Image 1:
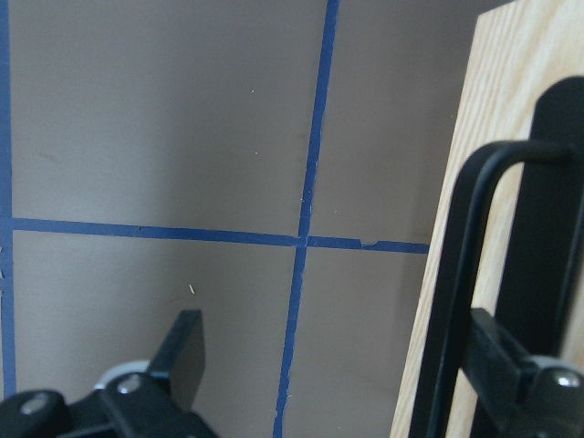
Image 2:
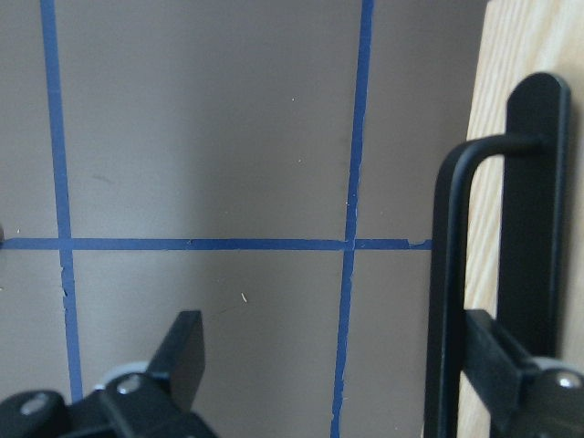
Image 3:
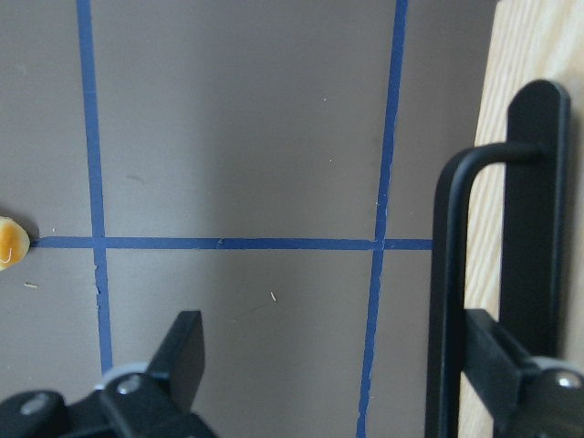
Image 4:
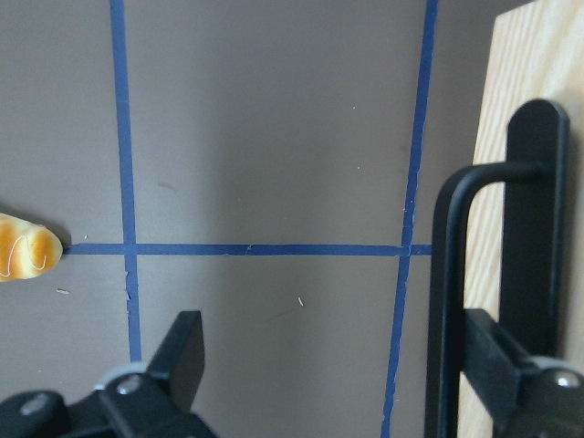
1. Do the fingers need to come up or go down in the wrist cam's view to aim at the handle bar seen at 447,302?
Move up in the image.
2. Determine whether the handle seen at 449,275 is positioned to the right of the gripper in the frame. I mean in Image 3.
Yep
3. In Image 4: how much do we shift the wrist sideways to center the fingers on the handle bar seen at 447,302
36mm right, more or less.
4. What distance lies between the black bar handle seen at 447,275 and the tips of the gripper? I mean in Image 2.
Close to 48mm.
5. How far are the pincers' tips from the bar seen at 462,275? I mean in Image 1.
That's about 53mm.
